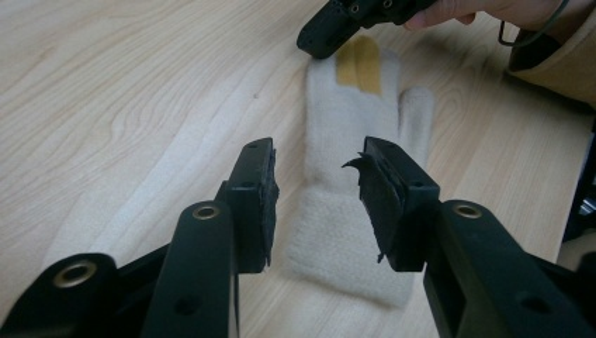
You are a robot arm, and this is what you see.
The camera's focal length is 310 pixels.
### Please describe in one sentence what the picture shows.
A pale mitten with a yellow patch lies flat on a light wood-grain surface between the jaws of a black gripper, while a person's hand holds another black device near its far end.

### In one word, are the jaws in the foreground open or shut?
Open

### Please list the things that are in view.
A mitten, a wood-grain surface, black gripper jaws, another black device, and a person's hand and sleeve are in view.

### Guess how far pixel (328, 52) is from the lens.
221 millimetres

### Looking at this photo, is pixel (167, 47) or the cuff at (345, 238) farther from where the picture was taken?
pixel (167, 47)

